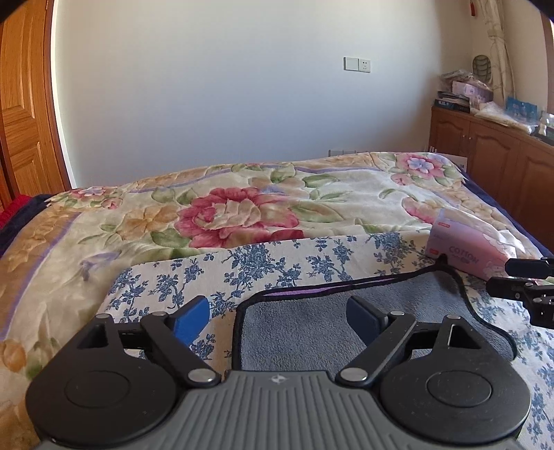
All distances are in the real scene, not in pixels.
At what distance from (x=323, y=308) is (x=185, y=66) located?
1.461m

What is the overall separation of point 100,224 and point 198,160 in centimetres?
102.3

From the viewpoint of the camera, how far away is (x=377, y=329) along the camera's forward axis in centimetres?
10.5

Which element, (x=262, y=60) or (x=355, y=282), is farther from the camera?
(x=262, y=60)

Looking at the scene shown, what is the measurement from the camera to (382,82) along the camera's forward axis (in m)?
1.291

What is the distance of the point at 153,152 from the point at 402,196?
1.389 m

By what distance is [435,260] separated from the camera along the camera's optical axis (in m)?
0.357

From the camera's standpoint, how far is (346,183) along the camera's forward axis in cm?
66.2

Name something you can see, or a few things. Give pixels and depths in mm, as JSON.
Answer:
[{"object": "towel", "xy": [312, 332], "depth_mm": 255}]

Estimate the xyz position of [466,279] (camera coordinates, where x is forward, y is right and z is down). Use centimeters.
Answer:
(31.3, 28.4, 6.1)

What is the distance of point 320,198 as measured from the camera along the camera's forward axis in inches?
24.09

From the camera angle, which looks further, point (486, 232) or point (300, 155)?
point (300, 155)

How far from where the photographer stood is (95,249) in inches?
17.40

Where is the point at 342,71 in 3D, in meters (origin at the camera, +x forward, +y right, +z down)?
(1.248, 0.368, -0.985)

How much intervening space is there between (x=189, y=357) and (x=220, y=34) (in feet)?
5.105

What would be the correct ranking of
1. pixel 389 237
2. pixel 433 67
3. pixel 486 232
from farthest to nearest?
pixel 433 67, pixel 389 237, pixel 486 232

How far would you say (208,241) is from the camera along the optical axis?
0.468 m

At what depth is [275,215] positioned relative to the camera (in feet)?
1.752
